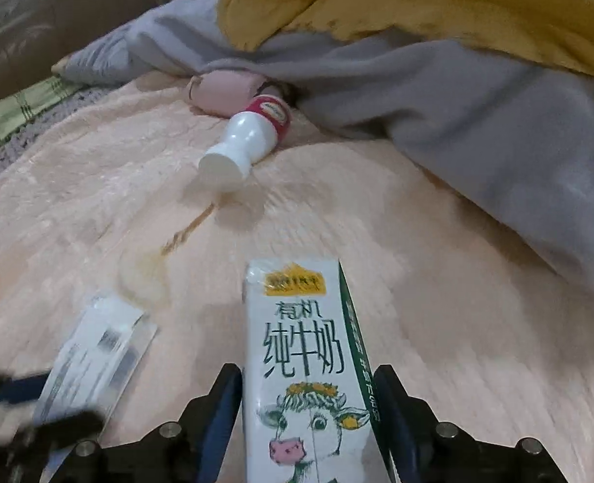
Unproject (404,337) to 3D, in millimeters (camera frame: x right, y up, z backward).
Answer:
(60, -52, -155)

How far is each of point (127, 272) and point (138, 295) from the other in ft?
0.09

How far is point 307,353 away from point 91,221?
254mm

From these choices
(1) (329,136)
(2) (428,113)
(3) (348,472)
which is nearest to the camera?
(3) (348,472)

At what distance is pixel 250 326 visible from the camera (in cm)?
11.1

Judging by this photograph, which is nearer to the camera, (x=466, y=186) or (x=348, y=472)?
(x=348, y=472)

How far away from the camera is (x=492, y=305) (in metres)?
0.16

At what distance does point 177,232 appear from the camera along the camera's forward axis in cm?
23.0

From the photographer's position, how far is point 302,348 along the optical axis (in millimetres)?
103

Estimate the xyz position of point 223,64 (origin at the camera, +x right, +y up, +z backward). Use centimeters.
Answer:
(-9.1, 22.8, -32.7)

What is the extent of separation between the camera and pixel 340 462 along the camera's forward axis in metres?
0.07

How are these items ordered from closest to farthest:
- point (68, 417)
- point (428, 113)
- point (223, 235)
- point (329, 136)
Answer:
point (68, 417)
point (428, 113)
point (223, 235)
point (329, 136)

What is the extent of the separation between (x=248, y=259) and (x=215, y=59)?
1.018 feet

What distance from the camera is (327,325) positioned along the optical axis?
111mm

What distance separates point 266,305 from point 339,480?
2.82 inches

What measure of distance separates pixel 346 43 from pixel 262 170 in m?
0.14

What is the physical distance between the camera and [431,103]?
18.2 cm

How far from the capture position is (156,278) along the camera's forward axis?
201 mm

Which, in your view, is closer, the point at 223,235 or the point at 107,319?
the point at 107,319

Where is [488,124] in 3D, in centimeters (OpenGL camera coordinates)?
(12.4, 8.4, -16.1)

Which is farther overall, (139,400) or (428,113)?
(428,113)

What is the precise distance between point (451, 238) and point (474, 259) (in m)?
0.02

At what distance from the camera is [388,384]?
0.09m
